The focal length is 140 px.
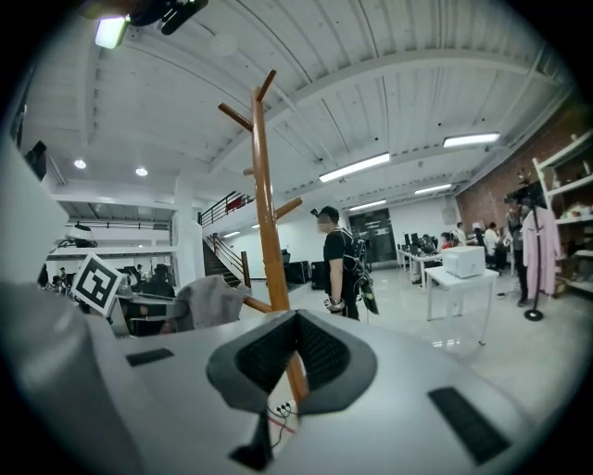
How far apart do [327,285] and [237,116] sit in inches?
47.52

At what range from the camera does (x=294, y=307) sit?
3012 millimetres

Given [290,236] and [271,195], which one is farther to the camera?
[290,236]

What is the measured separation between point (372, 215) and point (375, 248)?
1115mm

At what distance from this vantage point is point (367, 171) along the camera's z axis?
8.134ft

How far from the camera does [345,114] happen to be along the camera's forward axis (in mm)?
1347

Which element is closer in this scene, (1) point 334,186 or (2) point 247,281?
(1) point 334,186

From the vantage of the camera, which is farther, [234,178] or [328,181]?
[328,181]

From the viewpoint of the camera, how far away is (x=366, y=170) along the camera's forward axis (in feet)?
8.113

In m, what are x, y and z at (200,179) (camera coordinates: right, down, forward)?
(-1.585, -0.973, 1.880)

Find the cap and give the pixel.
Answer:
(208, 301)

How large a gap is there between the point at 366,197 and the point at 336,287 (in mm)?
3850

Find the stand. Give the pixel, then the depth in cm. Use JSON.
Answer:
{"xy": [268, 213], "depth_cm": 22.5}

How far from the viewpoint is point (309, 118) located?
55.07 inches

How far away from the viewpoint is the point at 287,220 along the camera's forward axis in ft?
15.442

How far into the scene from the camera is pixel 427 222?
12.120 feet

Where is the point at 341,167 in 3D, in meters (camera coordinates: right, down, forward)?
(0.666, -1.130, 1.989)

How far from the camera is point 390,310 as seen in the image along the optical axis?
200.1cm

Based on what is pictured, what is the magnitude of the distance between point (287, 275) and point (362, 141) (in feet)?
12.588
